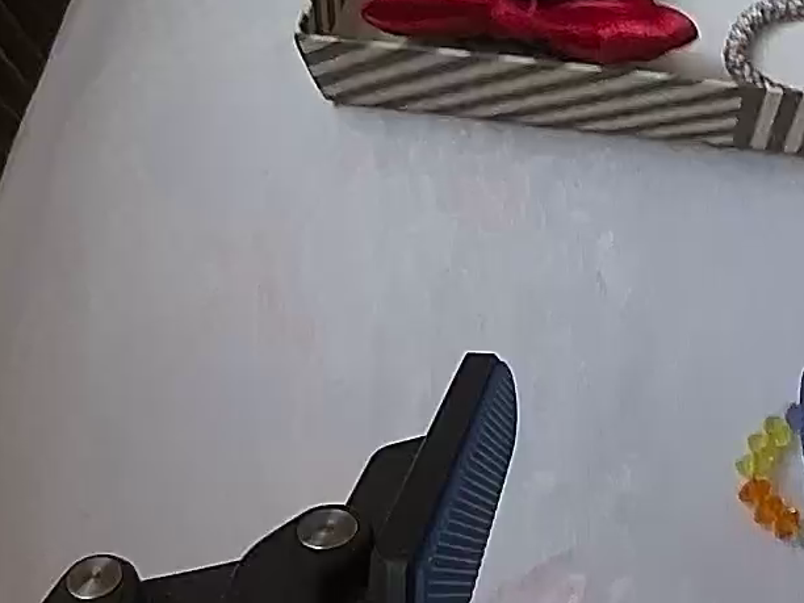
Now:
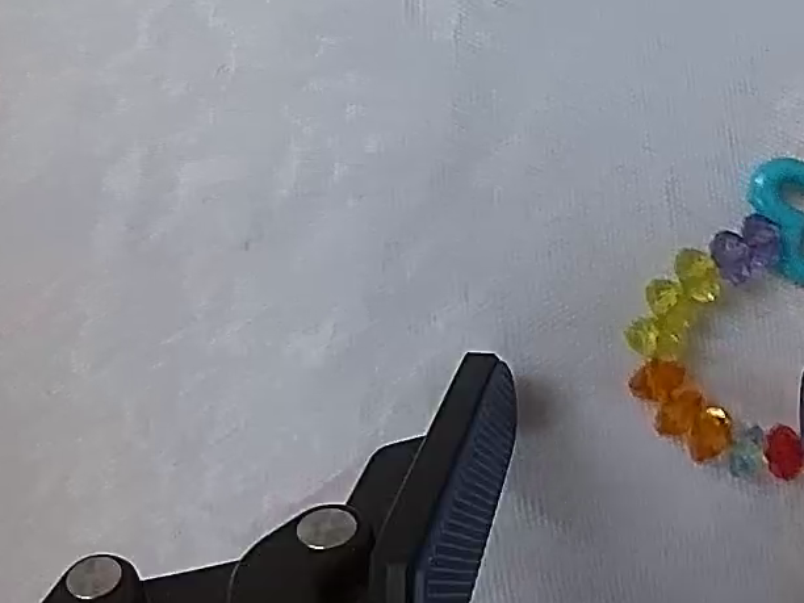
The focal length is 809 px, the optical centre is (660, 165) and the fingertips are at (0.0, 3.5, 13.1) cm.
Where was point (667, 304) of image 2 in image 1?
[760, 447]
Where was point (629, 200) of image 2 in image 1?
[737, 391]
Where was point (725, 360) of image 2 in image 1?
[797, 479]
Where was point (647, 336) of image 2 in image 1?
[747, 467]
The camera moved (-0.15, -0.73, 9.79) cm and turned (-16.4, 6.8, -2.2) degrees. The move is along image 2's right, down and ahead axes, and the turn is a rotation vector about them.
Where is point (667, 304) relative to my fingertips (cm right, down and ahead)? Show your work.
Same point in image 1: (760, 447)
Lens distortion: too large to triangulate
Depth by eye ~ 13.1 cm
Right of the camera = (x - centre x) * depth / focal length = (667 - 660) * 13.1 / 809 = 0.1 cm
Down from the camera = (y - centre y) * depth / focal length = (304 - 165) * 13.1 / 809 = 2.3 cm
Offset = (right, down, depth) - fingertips = (0.1, 2.3, 13.1) - (0.0, 3.5, 13.1) = (0.1, -1.2, 0.0) cm
Between the fingers? maybe
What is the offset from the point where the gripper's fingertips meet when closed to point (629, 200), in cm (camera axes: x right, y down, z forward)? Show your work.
Same point in image 1: (737, 391)
Lens distortion: too large to triangulate
Depth by eye ~ 14.0 cm
Right of the camera = (x - centre x) * depth / focal length = (629 - 660) * 14.0 / 809 = -0.5 cm
Down from the camera = (y - centre y) * depth / focal length = (200 - 165) * 14.0 / 809 = 0.6 cm
Offset = (right, down, depth) - fingertips = (-0.5, 0.6, 14.0) - (0.0, 3.5, 13.1) = (-0.5, -2.9, 0.9) cm
Between the fingers? no
